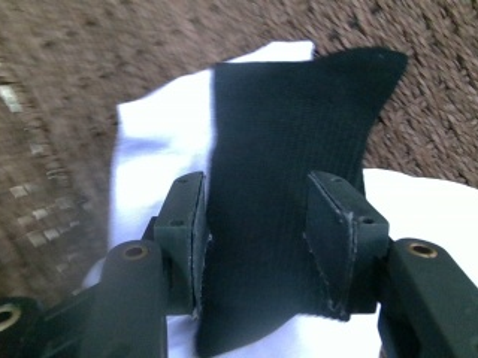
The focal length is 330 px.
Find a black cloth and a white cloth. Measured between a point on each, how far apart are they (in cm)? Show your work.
Black cloth: pixel (298, 108), depth ≈ 16.4 cm
White cloth: pixel (436, 211), depth ≈ 17.1 cm
Gap across the image ≈ 9.2 cm
Depth gap = 17.1 − 16.4 = 0.7 cm
Straight-line distance = √(gap across the image² + depth gap²) = √(9.2² + 0.7²) = 9.2 cm
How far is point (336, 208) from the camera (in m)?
0.083
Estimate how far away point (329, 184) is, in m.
0.096
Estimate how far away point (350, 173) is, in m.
0.167
